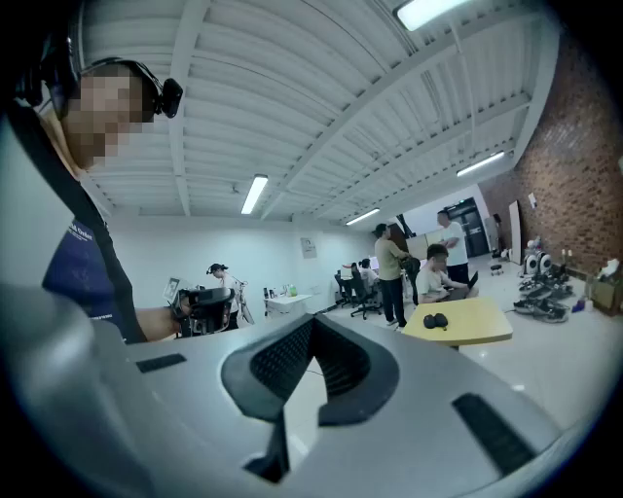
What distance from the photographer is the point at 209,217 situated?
300.2 centimetres

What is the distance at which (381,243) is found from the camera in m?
2.285

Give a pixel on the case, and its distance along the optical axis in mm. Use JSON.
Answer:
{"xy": [436, 319], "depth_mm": 674}

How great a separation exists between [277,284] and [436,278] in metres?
3.186

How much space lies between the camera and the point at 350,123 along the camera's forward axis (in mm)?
1406

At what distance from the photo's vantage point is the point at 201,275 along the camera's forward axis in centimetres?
261.4

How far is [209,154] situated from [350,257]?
4.877 meters

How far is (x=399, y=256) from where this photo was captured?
6.829 feet

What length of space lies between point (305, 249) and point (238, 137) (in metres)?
3.111

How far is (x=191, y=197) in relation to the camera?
2.424m

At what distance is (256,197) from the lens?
7.596 ft

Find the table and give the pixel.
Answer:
[467, 326]

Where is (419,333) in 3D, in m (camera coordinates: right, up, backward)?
(0.631, -0.538, -0.686)

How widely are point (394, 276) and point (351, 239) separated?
137.47 inches

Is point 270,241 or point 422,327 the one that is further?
point 270,241

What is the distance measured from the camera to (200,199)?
2580mm

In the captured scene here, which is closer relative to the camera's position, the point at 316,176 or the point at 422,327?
the point at 422,327

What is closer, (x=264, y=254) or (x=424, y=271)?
(x=424, y=271)

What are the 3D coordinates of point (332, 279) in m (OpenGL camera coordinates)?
(0.583, -1.116, -4.416)
